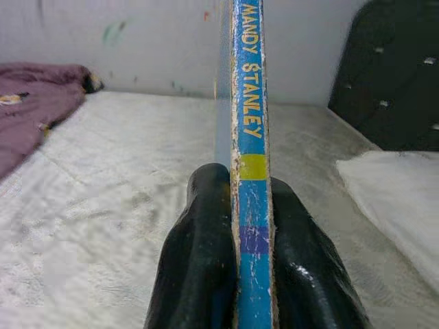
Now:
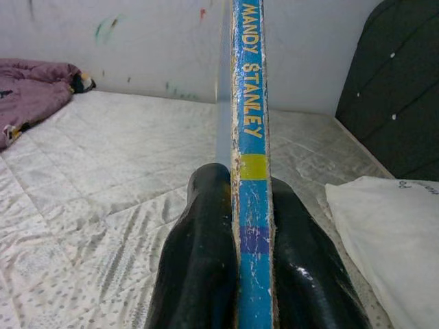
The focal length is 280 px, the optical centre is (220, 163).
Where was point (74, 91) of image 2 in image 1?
[86, 92]
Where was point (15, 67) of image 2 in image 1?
[27, 70]
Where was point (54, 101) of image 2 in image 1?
[72, 101]
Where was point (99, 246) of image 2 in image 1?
[158, 219]
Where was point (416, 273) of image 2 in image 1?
[425, 216]
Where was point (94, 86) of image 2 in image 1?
[102, 87]
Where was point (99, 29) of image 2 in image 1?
[107, 32]
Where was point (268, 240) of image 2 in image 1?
on the gripper
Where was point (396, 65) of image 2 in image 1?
[383, 58]
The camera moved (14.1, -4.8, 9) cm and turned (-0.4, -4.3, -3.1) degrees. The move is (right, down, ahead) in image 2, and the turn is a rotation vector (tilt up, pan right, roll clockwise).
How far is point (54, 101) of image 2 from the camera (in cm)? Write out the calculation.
In image 1: (72, 101)
Lens distortion: small
Corrected for the turn = (72, 101) rotated by (0.4, 4.3, 3.1) degrees = (101, 94)
Shift in x = 101 − 54 = 47 px
Pixels from centre = 101 − 220 = -119 px
Depth = (focal length × move right − pixels from centre × move ahead) / shift = (280 × 14.1 − (-119) × 9) / 47 = (3948 − (-1071)) / 47 = 5019 / 47 = 106.8 cm
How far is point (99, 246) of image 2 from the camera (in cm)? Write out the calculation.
In image 1: (158, 219)
Lens distortion: small
Corrected for the turn = (158, 219) rotated by (0.4, 4.3, 3.1) degrees = (177, 213)
Shift in x = 177 − 99 = 78 px
Pixels from centre = 177 − 220 = -43 px
Depth = (focal length × move right − pixels from centre × move ahead) / shift = (280 × 14.1 − (-43) × 9) / 78 = (3948 − (-387)) / 78 = 4335 / 78 = 55.6 cm
